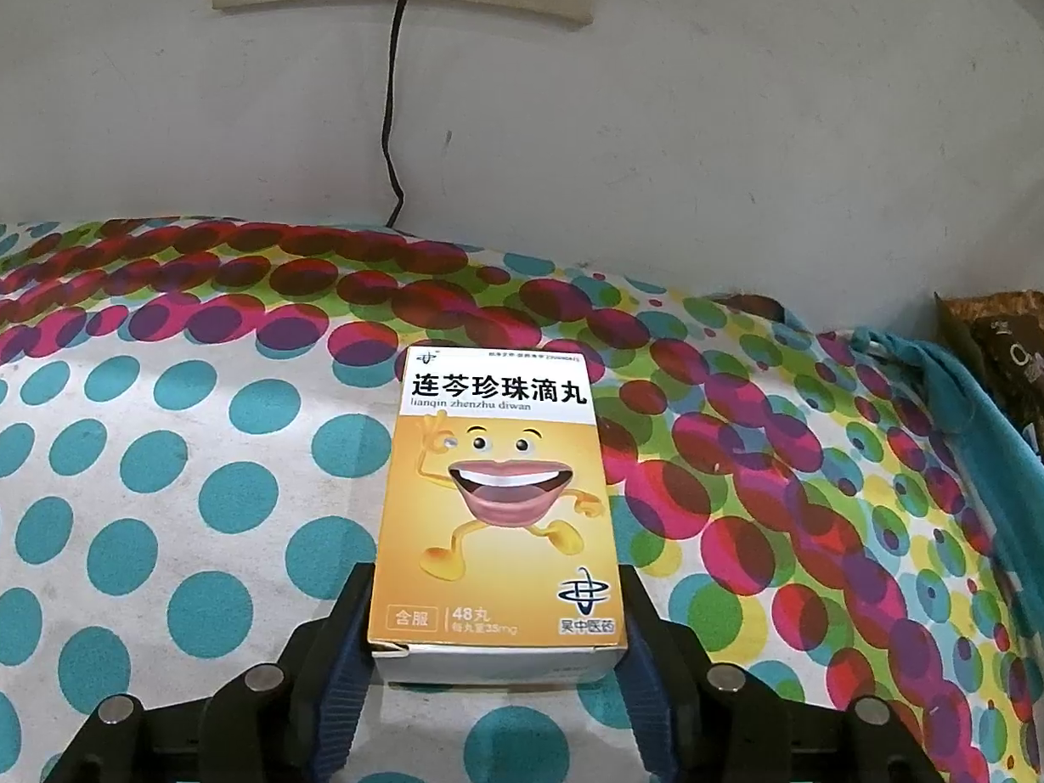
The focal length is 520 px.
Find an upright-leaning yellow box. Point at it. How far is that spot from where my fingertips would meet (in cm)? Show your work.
Where the fingertips would meet: pixel (496, 587), depth ≈ 12.9 cm
Upright-leaning yellow box: pixel (495, 555), depth ≈ 10.5 cm
Forward = object depth - fingertip depth = 10.5 - 12.9 = -2.4 cm
Right of the fingertips ≈ 0.0 cm
Down from the fingertips ≈ -1.4 cm
Straight-line distance = √(forward² + right² + down²) = √((-2.4)² + 0.0² + (-1.4)²) = 2.8 cm
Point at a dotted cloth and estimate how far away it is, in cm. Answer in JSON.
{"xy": [127, 467], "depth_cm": 13.6}
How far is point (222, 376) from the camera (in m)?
0.17
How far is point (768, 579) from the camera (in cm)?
14.4
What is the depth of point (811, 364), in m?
0.23
